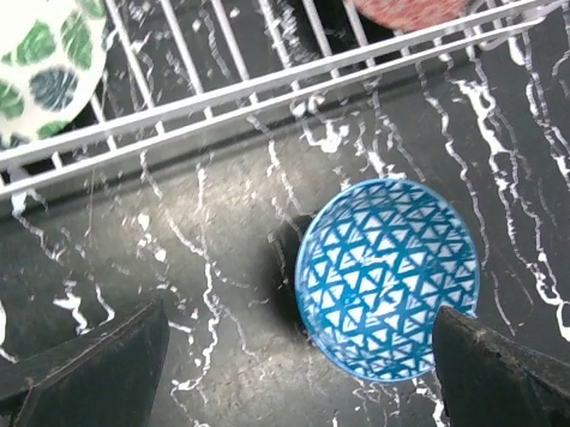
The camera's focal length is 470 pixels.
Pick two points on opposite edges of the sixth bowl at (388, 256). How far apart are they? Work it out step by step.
True size ≈ 11.6 cm
Edges: (326, 355), (443, 199)
Apparent size = √((443 - 326)² + (355 - 199)²) = 195 px
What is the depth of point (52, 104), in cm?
21.0
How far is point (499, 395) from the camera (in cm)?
9.6
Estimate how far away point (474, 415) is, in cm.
11.1
